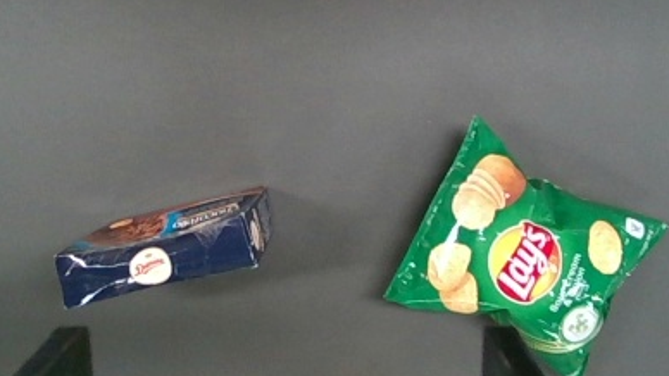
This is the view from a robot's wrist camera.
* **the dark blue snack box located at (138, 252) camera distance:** 19.1 inches
